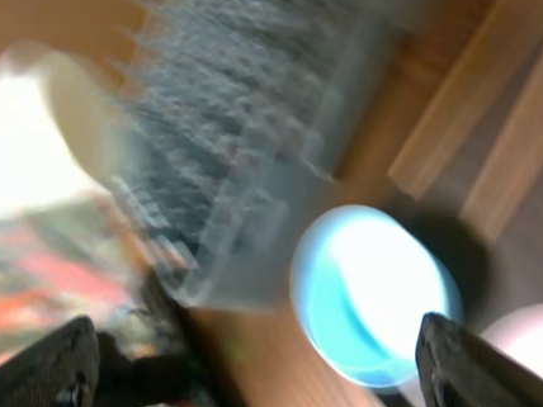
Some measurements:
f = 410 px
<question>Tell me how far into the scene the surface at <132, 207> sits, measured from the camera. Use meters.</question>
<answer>Close to 0.533 m.</answer>
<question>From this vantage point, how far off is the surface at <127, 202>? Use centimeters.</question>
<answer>54.1 cm from the camera.</answer>
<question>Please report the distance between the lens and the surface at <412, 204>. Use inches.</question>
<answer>Its depth is about 13.1 in.</answer>
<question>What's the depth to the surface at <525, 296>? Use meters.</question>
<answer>Estimated at 0.269 m.</answer>
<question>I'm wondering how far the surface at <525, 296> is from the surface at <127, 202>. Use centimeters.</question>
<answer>My estimate is 45.1 cm.</answer>
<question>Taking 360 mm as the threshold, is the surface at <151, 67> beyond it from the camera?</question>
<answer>Yes.</answer>
